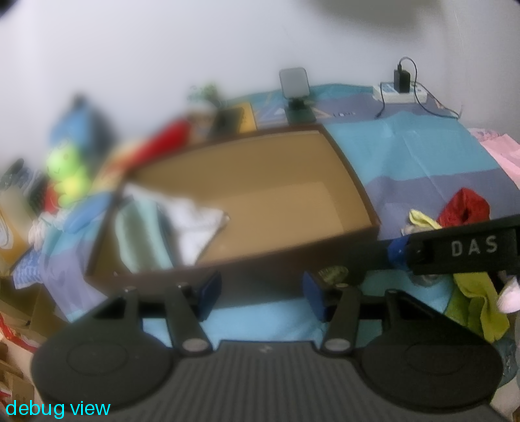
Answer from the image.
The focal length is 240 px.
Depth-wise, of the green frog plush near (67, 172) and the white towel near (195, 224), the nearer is the white towel.
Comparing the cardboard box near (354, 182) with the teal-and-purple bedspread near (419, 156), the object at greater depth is the teal-and-purple bedspread.
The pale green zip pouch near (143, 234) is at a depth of 289mm.
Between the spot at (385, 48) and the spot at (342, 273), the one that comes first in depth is the spot at (342, 273).
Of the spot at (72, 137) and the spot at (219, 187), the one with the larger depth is the spot at (72, 137).
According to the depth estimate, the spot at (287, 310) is 264mm from the camera.
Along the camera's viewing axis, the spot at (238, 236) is 348mm out.
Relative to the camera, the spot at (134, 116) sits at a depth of 642mm.
